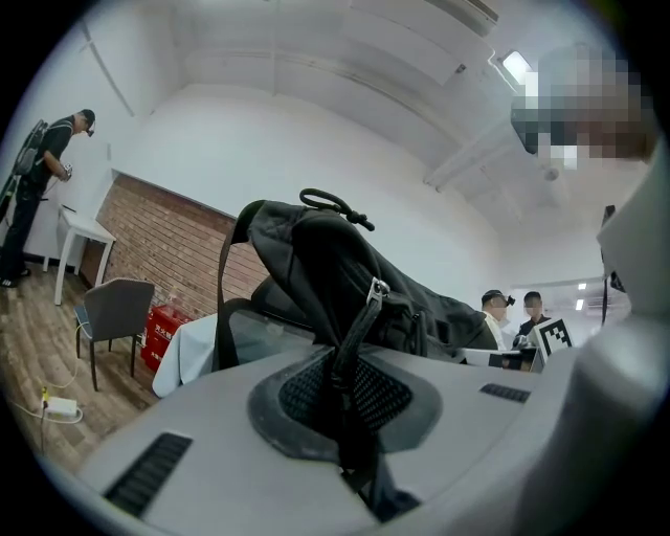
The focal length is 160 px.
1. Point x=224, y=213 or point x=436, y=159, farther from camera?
point x=436, y=159
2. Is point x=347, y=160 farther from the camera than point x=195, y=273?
yes
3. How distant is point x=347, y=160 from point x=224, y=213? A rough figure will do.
approximately 1.15 meters
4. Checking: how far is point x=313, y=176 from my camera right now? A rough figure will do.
approximately 1.21 meters
